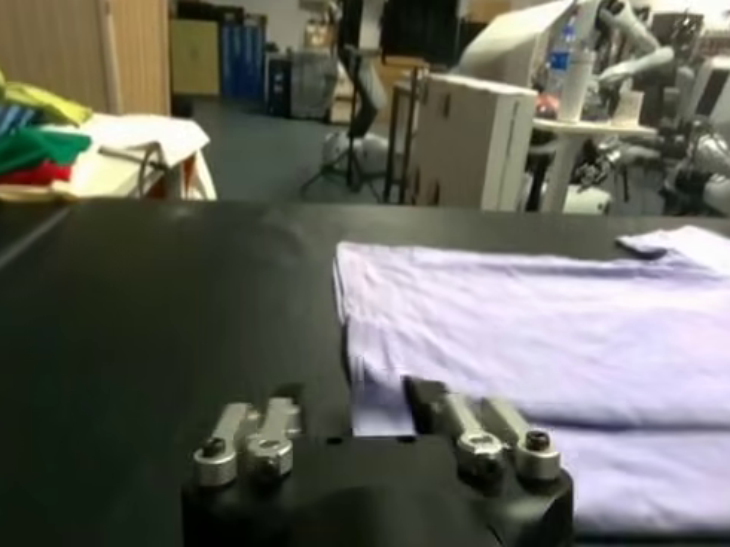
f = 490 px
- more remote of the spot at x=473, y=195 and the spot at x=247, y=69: The spot at x=247, y=69
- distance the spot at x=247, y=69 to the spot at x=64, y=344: 763 cm
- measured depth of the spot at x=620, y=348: 36 cm
